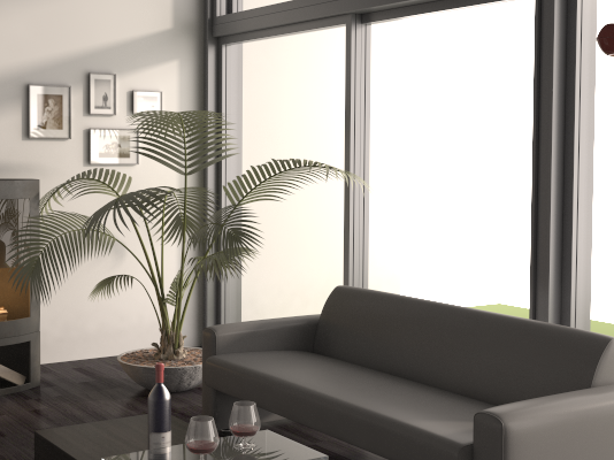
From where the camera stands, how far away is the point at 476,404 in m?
4.15

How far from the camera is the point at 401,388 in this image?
4.38m

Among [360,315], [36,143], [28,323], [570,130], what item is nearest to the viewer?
[570,130]

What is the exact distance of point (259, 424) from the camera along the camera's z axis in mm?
3672

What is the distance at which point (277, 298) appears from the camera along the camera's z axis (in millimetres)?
7745

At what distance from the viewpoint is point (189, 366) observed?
582 centimetres

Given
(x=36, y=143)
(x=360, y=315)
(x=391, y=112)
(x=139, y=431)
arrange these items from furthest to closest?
(x=391, y=112)
(x=36, y=143)
(x=360, y=315)
(x=139, y=431)

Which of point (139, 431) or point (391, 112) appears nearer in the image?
point (139, 431)

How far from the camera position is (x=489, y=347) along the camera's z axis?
4342 millimetres

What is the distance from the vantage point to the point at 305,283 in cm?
788

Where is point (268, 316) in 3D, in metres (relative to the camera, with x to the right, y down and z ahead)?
(-0.29, 0.65, 7.71)

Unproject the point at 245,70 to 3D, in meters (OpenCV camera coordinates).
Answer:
(-0.45, -1.17, 7.45)

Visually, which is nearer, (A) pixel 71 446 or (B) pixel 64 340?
(A) pixel 71 446

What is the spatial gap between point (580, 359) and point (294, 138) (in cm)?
411

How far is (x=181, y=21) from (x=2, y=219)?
212 centimetres

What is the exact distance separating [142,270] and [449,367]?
10.3 feet

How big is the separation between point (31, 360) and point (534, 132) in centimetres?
322

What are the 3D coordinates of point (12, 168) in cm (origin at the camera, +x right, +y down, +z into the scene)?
(-190, -40, 651)

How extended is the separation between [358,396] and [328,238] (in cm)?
386

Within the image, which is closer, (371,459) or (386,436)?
(386,436)

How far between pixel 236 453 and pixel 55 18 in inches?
156

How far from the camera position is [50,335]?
22.1ft

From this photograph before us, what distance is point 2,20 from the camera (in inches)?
252
